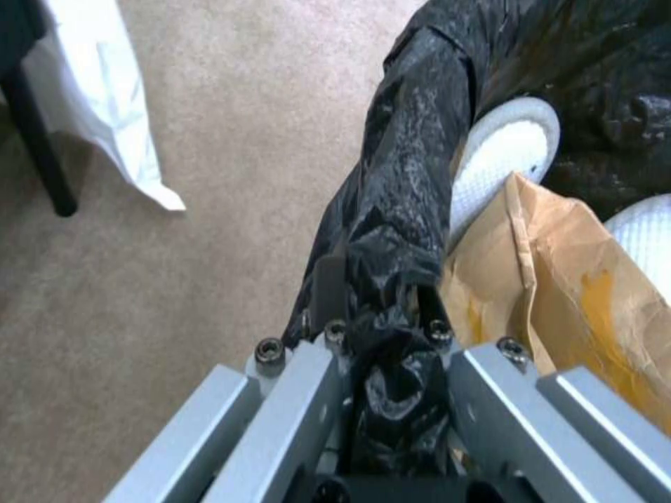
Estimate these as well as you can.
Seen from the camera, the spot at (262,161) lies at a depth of 58.5 cm.
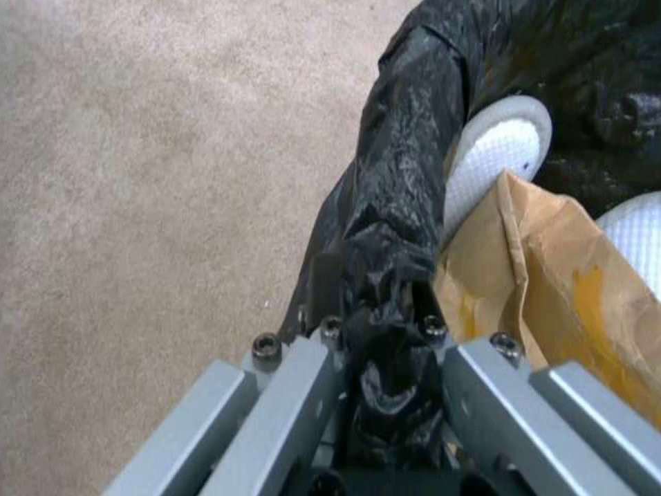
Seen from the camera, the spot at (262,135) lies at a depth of 59.6 cm.
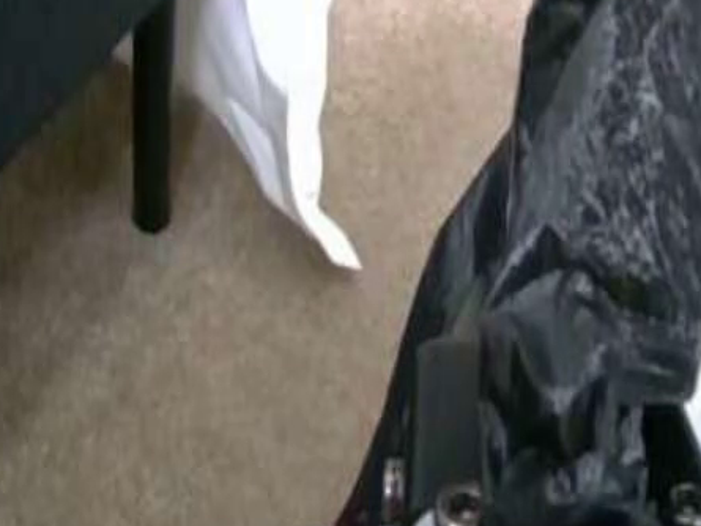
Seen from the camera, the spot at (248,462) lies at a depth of 51.5 cm.
